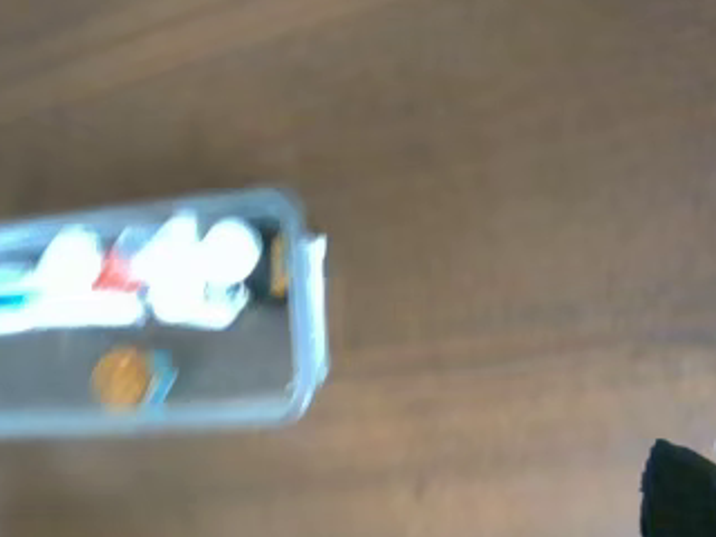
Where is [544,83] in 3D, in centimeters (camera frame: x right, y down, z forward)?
(12.1, -12.2, 49.8)

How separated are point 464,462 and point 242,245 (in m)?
0.20

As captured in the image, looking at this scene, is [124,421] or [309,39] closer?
[124,421]

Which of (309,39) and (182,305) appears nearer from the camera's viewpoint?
(182,305)

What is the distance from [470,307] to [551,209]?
8.1 cm

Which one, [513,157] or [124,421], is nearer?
[124,421]

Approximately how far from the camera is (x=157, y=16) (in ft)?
1.82

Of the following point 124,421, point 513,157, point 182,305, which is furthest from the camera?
point 513,157

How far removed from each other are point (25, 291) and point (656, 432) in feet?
1.41

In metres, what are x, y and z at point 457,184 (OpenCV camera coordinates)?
(0.064, -0.057, 0.501)

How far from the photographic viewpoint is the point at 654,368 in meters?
0.47

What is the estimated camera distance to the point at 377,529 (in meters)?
0.49

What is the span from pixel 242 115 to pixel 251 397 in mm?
206

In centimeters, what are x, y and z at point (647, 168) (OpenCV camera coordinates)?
(17.7, -6.3, 48.2)

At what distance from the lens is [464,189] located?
1.639 feet

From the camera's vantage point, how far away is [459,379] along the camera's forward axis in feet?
1.60

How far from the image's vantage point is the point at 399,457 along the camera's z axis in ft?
1.61

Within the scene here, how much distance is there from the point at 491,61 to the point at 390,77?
0.222ft

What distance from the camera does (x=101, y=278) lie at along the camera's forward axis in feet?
1.42

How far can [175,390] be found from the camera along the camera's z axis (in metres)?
0.52

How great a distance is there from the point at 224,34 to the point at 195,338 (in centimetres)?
23.3

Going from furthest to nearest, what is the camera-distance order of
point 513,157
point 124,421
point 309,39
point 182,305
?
point 309,39, point 513,157, point 124,421, point 182,305

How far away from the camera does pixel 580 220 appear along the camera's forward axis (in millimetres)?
485
